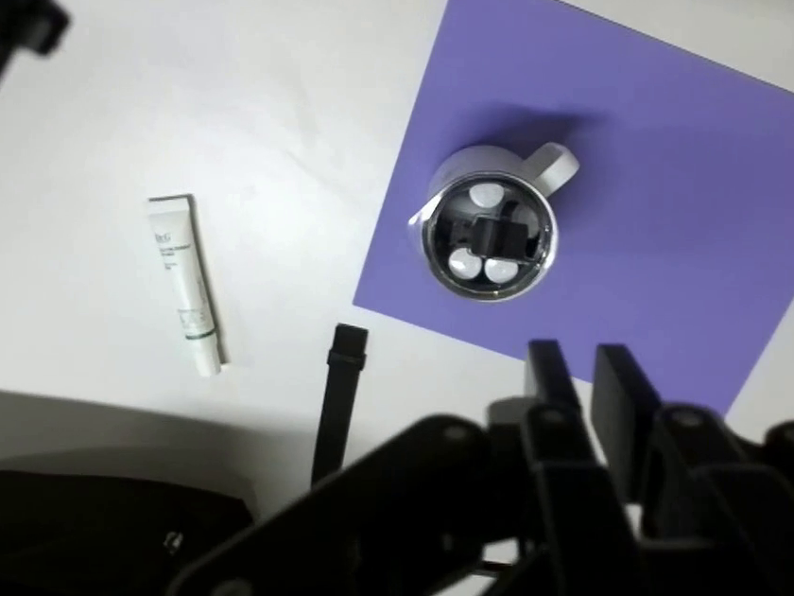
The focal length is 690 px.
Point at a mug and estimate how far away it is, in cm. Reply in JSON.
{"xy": [483, 228], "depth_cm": 43.1}
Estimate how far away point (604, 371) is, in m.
0.160
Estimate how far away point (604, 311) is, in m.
0.555
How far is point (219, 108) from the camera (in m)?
0.495
